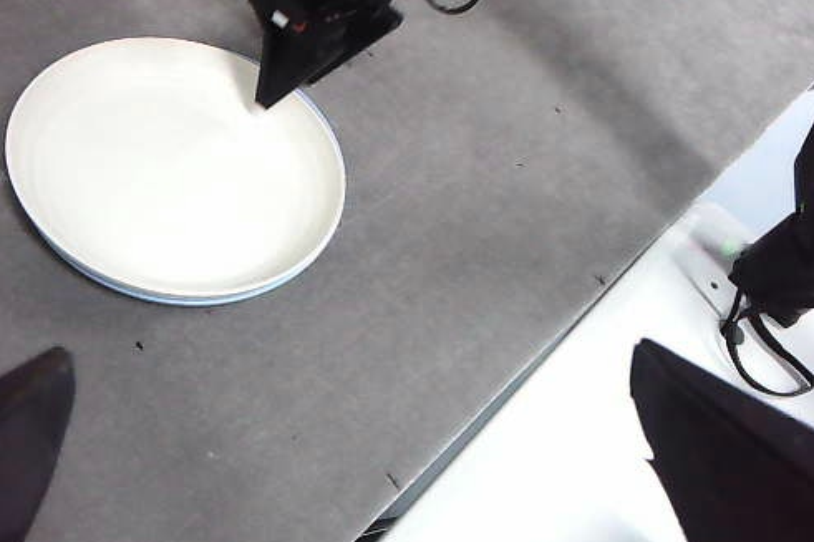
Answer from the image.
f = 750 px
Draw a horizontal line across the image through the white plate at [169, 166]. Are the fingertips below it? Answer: Yes.
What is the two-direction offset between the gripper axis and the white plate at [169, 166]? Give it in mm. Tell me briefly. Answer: Shift 121 mm to the left and 89 mm down.
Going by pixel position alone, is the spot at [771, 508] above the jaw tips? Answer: No.
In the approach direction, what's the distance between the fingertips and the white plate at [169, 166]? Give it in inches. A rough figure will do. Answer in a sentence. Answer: To be level with the white plate at [169, 166], the gripper must still advance 14 in.
